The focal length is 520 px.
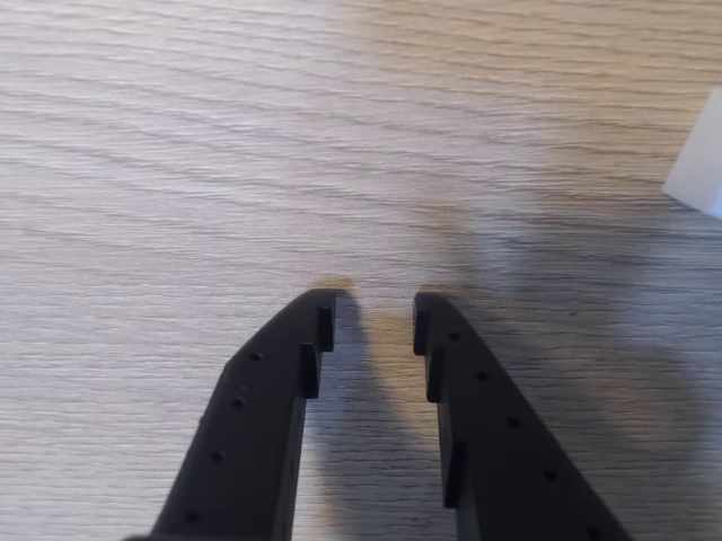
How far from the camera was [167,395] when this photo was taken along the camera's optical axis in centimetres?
13.1

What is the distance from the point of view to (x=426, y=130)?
0.370 ft

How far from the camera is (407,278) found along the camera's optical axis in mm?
123

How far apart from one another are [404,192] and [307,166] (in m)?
0.023

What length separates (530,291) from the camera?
0.122 m

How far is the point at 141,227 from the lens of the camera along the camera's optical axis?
11.8cm

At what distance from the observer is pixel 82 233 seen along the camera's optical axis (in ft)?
0.385

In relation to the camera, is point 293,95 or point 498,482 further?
point 293,95

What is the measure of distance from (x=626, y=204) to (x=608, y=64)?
0.117 feet

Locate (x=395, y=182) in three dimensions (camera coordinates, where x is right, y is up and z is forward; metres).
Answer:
(0.010, 0.017, 0.116)

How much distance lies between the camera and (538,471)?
0.222ft

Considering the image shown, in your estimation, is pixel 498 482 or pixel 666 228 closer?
pixel 498 482

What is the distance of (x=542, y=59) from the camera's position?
0.108m

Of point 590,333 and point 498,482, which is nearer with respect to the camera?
point 498,482

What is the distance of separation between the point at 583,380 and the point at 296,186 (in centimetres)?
9.2

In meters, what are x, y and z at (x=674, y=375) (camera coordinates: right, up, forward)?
(0.097, -0.036, 0.125)

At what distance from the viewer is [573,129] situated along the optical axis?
111mm

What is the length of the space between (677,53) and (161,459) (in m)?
0.187

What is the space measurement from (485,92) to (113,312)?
108mm

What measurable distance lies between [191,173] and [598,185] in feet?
0.322

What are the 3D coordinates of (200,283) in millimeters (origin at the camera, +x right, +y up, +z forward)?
(-37, -7, 122)
